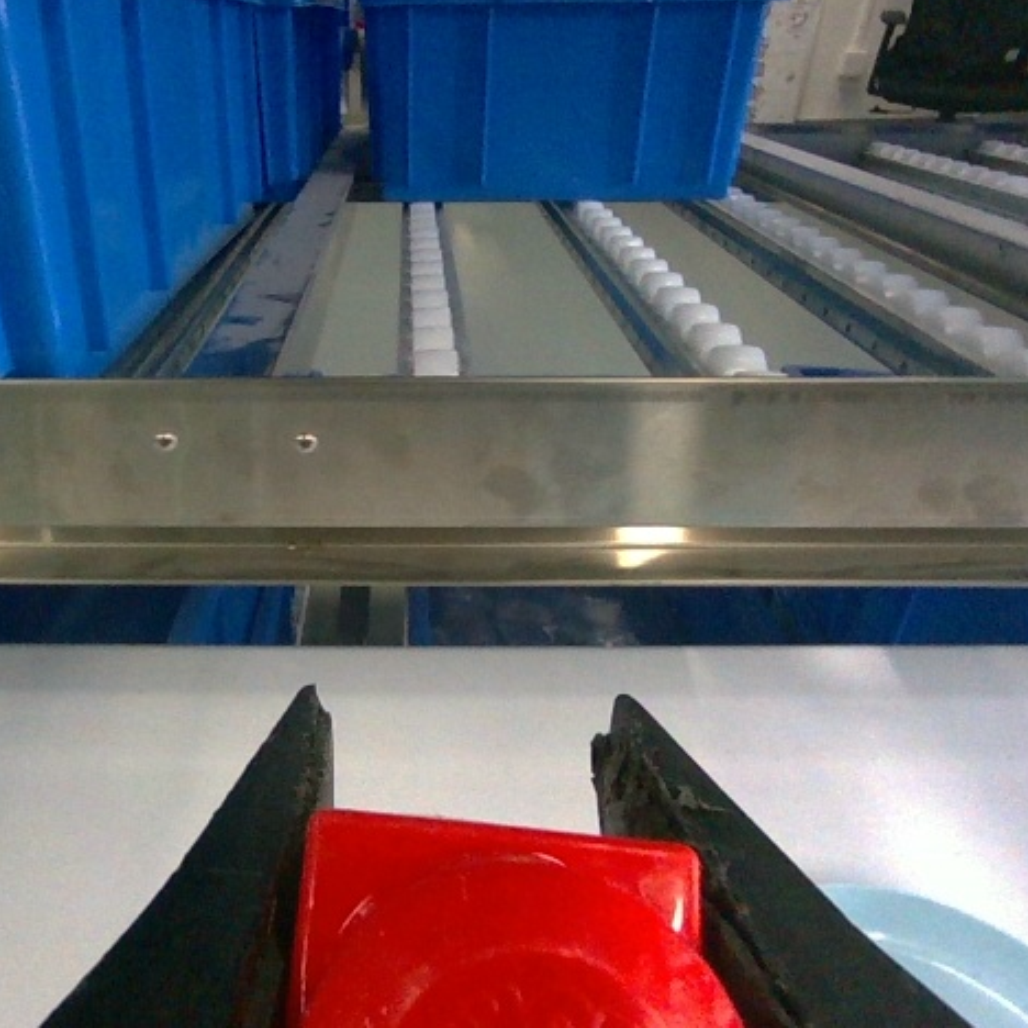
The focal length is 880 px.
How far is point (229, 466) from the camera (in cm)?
35.7
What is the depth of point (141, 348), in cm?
42.3
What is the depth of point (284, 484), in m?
0.360
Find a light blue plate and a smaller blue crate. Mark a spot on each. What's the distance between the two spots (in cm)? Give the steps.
Light blue plate: pixel (969, 963), depth ≈ 33.2 cm
Smaller blue crate: pixel (495, 95), depth ≈ 74.8 cm
Difference in the image plane ≈ 54.5 cm
Depth difference = 74.8 - 33.2 = 41.6 cm
Straight-line distance = sqrt(difference in the image plane^2 + depth difference^2) = sqrt(54.5^2 + 41.6^2) = 68.6 cm
